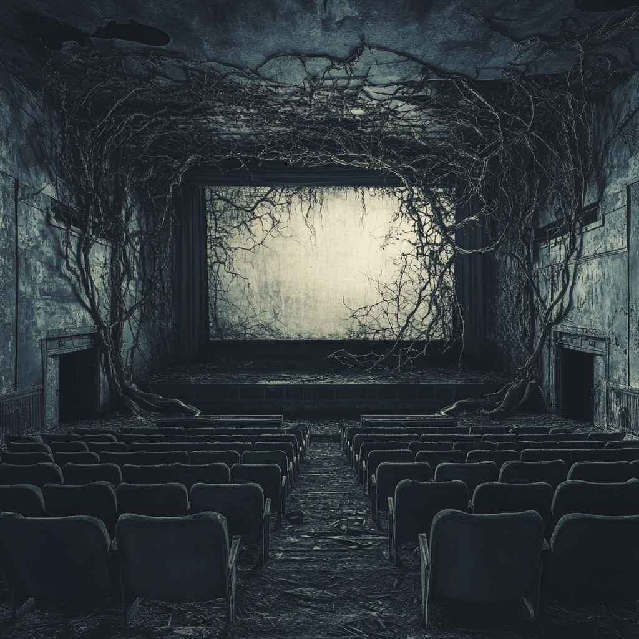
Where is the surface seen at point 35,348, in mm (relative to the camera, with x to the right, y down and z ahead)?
(-4008, 409, 6137)

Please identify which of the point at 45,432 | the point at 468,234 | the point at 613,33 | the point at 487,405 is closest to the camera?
the point at 613,33

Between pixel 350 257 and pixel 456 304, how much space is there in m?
2.73

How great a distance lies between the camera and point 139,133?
805 centimetres

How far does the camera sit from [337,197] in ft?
34.9

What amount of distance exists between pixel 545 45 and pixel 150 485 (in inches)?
255

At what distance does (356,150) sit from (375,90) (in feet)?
7.76

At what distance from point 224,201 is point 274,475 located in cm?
893

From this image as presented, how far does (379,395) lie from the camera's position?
8328 millimetres

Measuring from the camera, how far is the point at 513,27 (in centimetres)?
512

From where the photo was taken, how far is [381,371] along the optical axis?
32.1 ft

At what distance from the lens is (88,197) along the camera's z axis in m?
7.23

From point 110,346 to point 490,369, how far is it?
8046mm

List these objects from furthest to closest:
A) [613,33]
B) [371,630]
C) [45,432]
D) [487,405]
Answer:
1. [487,405]
2. [45,432]
3. [613,33]
4. [371,630]

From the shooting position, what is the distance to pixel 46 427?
20.9 ft

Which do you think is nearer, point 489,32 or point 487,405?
point 489,32

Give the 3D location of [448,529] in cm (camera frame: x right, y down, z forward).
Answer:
(58, 94, 195)

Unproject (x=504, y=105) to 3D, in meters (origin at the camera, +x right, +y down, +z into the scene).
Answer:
(2.96, -3.42, 6.97)

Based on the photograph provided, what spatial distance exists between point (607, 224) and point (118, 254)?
8.00m

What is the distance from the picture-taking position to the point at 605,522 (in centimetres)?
194

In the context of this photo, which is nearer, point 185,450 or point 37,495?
point 37,495

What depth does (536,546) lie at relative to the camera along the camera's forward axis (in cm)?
196

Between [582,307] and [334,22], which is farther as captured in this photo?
[582,307]
